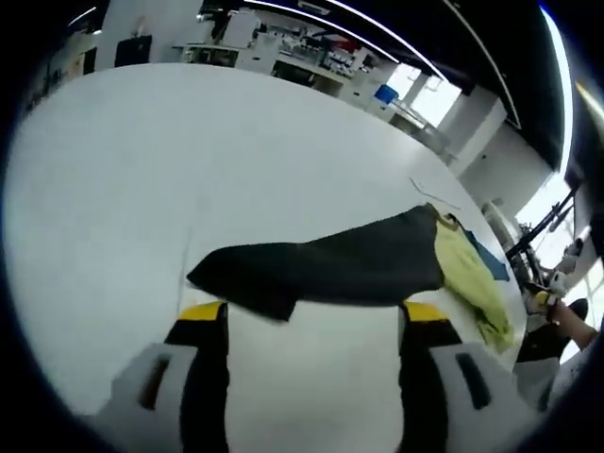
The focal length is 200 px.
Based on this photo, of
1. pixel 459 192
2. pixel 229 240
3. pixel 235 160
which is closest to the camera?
pixel 229 240

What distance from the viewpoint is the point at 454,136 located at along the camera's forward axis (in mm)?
3264

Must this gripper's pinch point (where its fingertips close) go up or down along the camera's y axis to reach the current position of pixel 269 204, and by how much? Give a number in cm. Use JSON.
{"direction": "up", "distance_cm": 6.9}

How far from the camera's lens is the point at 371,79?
1875mm

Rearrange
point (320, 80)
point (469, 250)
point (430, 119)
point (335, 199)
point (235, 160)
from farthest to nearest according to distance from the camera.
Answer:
point (430, 119) > point (320, 80) > point (469, 250) > point (335, 199) > point (235, 160)

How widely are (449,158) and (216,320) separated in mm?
4279

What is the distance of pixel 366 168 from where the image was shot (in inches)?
15.17

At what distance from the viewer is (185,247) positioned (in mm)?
145

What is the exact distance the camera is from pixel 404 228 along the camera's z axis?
295 mm

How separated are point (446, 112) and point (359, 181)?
19.611 ft

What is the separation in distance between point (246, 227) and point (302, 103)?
0.496m

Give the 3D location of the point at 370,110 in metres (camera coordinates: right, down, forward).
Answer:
(0.724, -1.344, 2.093)

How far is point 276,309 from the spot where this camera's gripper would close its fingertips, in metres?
0.039

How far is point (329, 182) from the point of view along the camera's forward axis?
29.3 centimetres

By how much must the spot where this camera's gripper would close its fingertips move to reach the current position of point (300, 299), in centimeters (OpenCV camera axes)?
(-0.7, 1.7, 3.7)

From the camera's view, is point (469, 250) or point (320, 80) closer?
point (469, 250)

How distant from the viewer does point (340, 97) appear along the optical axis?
1.928m

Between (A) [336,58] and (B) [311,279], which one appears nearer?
(B) [311,279]

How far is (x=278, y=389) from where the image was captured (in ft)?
0.344

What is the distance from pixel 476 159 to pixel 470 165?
0.259 meters

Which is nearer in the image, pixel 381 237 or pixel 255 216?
pixel 255 216

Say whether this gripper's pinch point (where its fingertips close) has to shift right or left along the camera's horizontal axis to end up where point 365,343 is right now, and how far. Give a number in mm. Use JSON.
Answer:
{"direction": "right", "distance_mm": 53}

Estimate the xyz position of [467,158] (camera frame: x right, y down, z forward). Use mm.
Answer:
(3502, -1406, 3268)

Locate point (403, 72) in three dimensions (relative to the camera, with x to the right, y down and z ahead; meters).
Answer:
(3.247, -5.233, 4.980)

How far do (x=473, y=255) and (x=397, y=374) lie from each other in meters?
0.399

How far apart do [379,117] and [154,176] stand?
8.485 ft

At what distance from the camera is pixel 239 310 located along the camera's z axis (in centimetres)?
13.5
